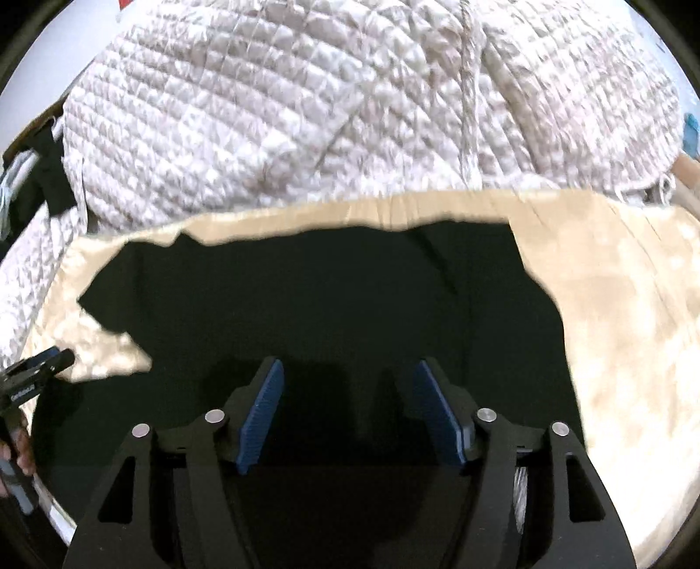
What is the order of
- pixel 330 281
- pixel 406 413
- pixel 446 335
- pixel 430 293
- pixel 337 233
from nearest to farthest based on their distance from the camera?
1. pixel 406 413
2. pixel 446 335
3. pixel 430 293
4. pixel 330 281
5. pixel 337 233

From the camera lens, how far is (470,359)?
0.15 meters

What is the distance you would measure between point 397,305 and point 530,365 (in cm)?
10.4

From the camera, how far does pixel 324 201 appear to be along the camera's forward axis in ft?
1.08

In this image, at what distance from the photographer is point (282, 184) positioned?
36.0 centimetres

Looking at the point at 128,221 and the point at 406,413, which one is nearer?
the point at 406,413

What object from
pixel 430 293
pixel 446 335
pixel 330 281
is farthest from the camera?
pixel 330 281

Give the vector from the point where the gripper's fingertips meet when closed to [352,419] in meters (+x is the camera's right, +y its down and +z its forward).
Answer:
(0.001, 0.038, 0.018)

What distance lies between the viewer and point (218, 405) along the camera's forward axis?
16.1 centimetres

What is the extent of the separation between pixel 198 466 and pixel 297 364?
12.5 centimetres

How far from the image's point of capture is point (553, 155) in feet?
0.95

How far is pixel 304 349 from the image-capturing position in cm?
18.2

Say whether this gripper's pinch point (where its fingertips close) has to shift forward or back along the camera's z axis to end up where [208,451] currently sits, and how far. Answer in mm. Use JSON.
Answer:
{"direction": "back", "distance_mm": 73}

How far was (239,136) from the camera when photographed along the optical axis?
31.6 centimetres

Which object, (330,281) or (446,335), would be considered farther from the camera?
(330,281)

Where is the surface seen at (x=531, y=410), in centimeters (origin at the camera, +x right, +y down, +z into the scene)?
(10.7, 6.8, 12.0)

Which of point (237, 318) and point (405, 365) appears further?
point (237, 318)

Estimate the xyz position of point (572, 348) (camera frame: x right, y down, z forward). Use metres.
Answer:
(0.167, 0.040, 0.145)

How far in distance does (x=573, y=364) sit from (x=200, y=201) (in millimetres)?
509

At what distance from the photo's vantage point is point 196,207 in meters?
0.38

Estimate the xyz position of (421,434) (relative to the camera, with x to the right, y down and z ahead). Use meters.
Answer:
(0.041, 0.079, 0.133)

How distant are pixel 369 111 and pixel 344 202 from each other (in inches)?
5.12

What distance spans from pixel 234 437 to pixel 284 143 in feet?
1.16

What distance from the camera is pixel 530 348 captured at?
147 millimetres

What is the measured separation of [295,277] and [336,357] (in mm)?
89

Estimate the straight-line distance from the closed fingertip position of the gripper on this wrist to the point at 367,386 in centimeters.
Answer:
3.5

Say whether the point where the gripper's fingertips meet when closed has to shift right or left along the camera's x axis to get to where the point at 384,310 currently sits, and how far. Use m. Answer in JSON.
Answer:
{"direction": "right", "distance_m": 0.025}
